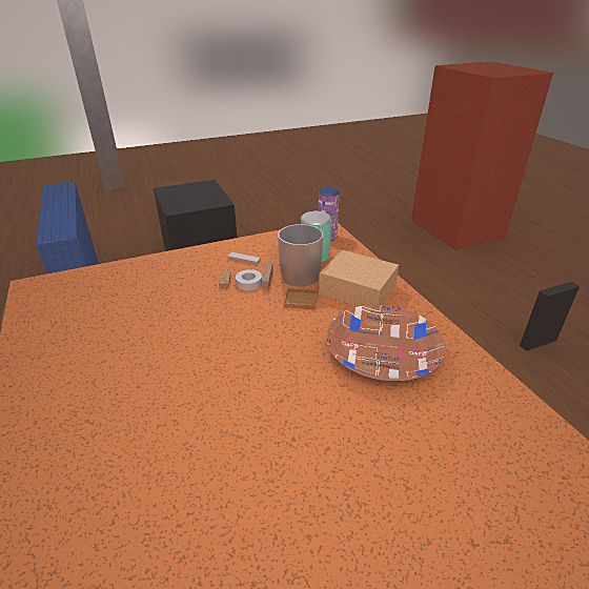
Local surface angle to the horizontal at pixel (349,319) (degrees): 35
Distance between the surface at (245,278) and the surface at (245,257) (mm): 89
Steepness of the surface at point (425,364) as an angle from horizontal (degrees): 34
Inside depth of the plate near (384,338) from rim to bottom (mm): 24
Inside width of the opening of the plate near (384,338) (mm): 211
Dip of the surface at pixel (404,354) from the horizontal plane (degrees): 0
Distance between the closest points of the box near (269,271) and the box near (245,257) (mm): 38
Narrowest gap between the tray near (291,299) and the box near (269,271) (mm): 42
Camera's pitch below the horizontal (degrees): 35
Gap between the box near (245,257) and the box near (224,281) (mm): 64
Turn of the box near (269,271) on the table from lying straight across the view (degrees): 86
